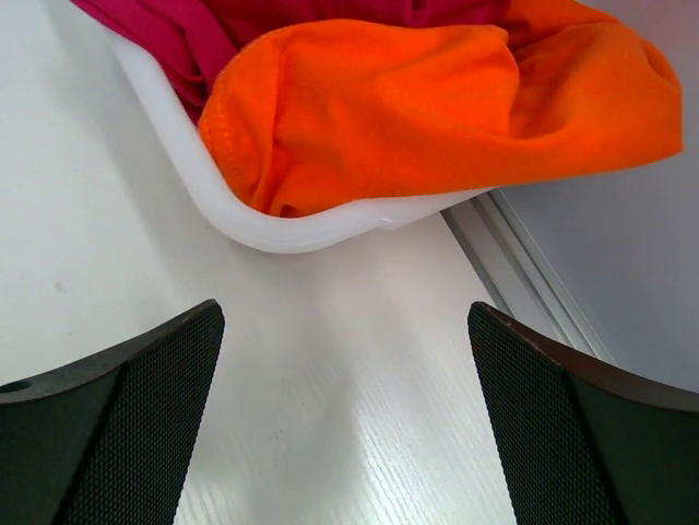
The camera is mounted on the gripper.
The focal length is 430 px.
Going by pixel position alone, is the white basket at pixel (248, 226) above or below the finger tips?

Above.

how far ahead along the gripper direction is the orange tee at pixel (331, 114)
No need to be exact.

Around 7 centimetres.

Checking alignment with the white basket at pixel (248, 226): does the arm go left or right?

Left.

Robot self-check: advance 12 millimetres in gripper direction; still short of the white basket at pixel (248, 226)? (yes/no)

Yes.

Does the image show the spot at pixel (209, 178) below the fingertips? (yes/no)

No.

